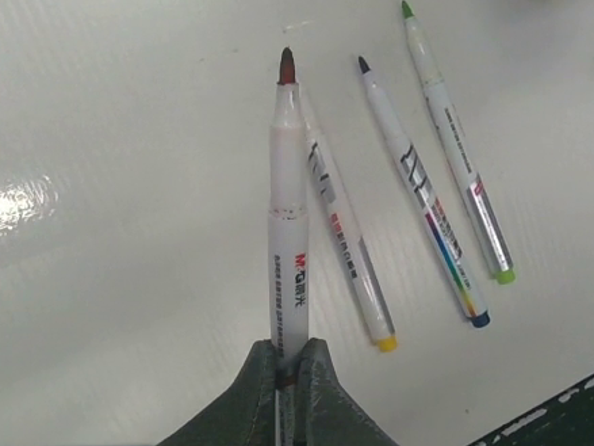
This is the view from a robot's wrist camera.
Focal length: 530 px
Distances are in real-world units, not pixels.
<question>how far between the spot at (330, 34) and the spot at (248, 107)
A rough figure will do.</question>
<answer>about 0.05 m</answer>
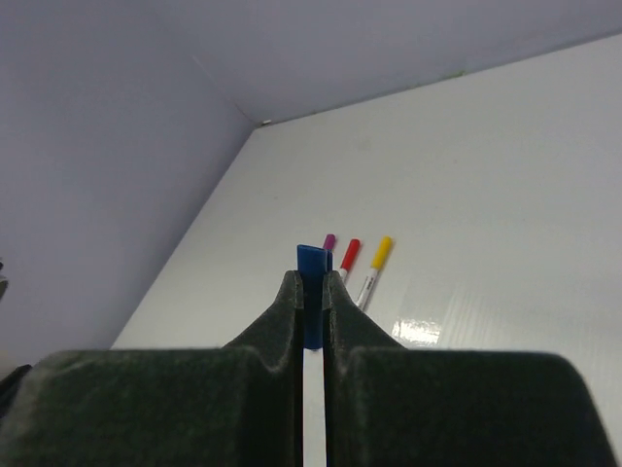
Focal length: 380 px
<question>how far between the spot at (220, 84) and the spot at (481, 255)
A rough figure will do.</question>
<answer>about 0.73 m</answer>
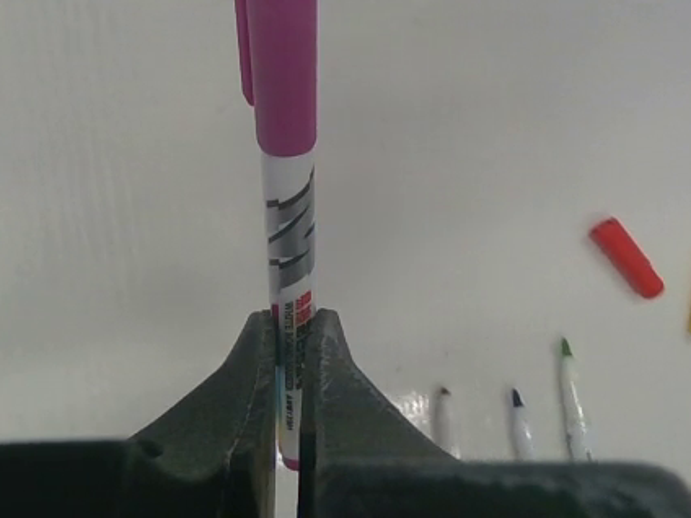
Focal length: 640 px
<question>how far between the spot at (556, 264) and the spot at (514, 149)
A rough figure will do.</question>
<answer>about 0.05 m</answer>
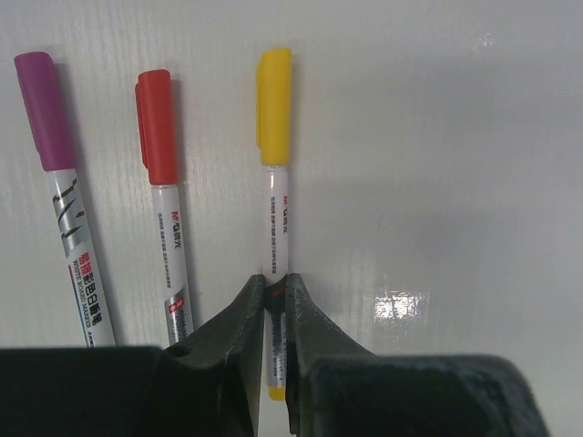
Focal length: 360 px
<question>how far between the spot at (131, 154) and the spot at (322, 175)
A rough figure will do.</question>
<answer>about 0.08 m</answer>
